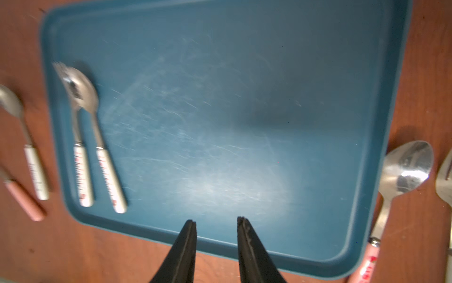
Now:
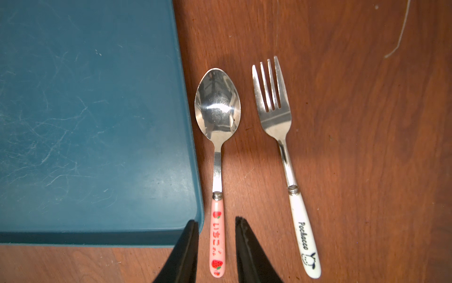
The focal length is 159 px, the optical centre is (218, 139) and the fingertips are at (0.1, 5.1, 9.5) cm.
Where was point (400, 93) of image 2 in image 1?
out of view
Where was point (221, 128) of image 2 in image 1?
[399, 189]
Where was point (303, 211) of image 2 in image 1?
out of view
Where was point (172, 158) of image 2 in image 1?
[336, 201]
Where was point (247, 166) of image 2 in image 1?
[408, 221]
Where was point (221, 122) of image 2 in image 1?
[401, 183]
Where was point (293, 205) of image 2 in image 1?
out of view
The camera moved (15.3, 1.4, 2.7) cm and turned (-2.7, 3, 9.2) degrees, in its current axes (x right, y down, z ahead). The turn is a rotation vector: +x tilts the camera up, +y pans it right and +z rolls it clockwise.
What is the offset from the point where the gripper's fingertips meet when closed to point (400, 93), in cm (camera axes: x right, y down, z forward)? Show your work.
Same point in image 1: out of view, so can't triangulate
Depth ≈ 10.8 cm
Right of the camera ≈ 12.4 cm
Down from the camera ≈ -2.9 cm
From the fingertips = (right, down, depth) − fingertips = (12.4, -2.9, 10.8) − (0.1, 5.1, 9.5) = (12.3, -8.0, 1.3) cm
Would closing now pinch that exact spot? no
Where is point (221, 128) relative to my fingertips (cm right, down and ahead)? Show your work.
Same point in image 1: (399, 189)
Lens distortion: small
Corrected for the turn = (399, 189) rotated by (2.7, -3, -9.2) degrees = (384, 152)
Shift in x = 384 − 221 = 163 px
Pixels from centre = 384 − 218 = 166 px
Depth = (focal length × move right − pixels from centre × move ahead) / shift = (159 × 15.3 − 166 × 2.7) / 163 = (2432.7 − 448.2) / 163 = 1984.5 / 163 = 12.2 cm
Right of the camera = (x − centre x) × depth / focal length = (221 − 218) × 12.2 / 159 = 0.2 cm
Down from the camera = (y − centre y) × depth / focal length = (128 − 139) × 12.2 / 159 = -0.8 cm
From the fingertips = (right, down, depth) − fingertips = (0.2, -0.8, 12.2) − (0.1, 5.1, 9.5) = (0.1, -5.9, 2.7) cm
Would closing now pinch that exact spot? no
